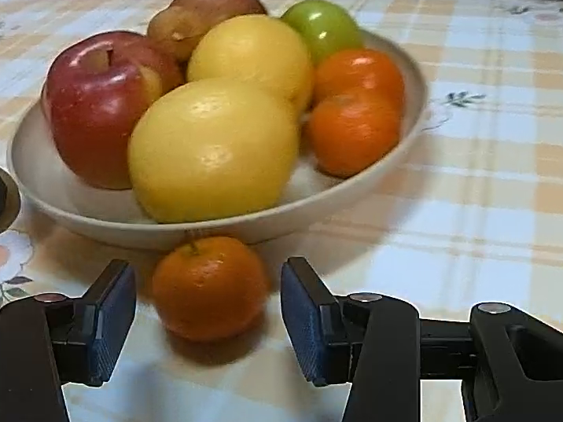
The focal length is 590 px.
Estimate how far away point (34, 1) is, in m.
0.605
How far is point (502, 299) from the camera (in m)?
0.167
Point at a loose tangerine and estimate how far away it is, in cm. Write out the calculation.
Position in the image: (209, 287)
Edge pixels: (157, 312), (265, 267)
Size in the image = sqrt((265 - 157)**2 + (312 - 267)**2) = 117 px
Real size ~ 3.6 cm
Distance from the camera = focal length * real size / size in the image = 590 * 3.6 / 117 = 18.2 cm
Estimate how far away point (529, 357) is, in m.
0.076
